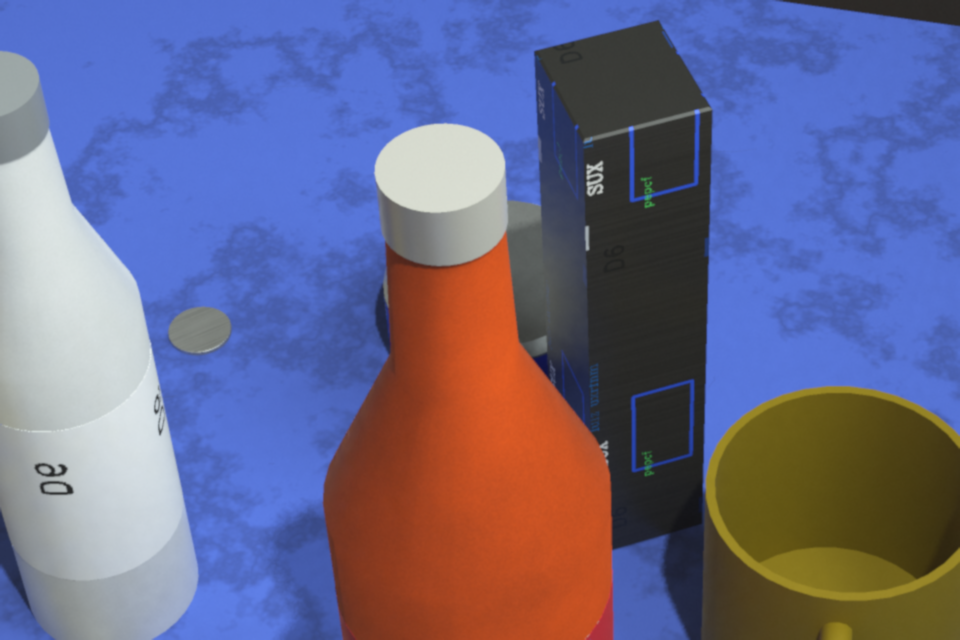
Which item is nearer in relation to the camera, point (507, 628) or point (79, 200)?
point (507, 628)

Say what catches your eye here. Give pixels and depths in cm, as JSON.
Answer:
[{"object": "box", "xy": [629, 264], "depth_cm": 76.6}, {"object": "coin", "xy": [199, 331], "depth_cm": 94.7}]

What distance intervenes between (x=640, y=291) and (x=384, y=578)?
185 millimetres

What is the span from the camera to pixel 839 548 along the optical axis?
2.810 ft

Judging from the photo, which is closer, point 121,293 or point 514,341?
point 514,341

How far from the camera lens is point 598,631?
2.173ft

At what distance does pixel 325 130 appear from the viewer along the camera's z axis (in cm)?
102.7

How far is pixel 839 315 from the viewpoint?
0.939m

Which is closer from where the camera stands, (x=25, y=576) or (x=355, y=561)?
(x=355, y=561)

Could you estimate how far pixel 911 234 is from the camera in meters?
0.968

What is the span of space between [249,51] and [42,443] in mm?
338

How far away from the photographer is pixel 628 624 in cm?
84.3

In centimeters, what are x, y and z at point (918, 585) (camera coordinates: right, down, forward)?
(13.3, 8.0, 74.4)

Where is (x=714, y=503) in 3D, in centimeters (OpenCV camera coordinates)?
(7.3, 5.8, 77.0)

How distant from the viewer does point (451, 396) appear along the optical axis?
597 millimetres

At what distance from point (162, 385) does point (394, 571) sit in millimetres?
327

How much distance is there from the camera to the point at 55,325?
0.740 metres

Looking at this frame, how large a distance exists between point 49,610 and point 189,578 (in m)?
0.049
